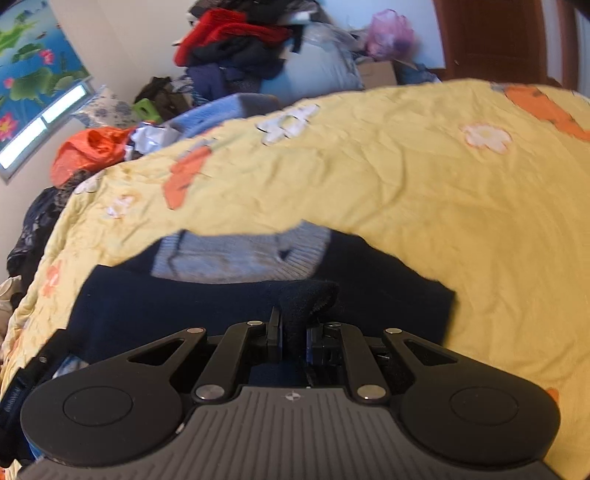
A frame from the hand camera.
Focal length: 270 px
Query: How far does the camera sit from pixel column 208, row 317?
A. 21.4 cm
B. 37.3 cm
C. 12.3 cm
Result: A
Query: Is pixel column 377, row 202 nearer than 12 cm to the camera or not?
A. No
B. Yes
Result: A
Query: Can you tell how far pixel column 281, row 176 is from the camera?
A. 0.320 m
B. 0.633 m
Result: A
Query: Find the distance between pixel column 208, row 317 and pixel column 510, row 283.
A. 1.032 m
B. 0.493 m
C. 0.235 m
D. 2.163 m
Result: C
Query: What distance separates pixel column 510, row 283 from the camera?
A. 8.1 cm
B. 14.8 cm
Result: B
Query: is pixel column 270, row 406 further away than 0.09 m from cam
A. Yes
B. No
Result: B
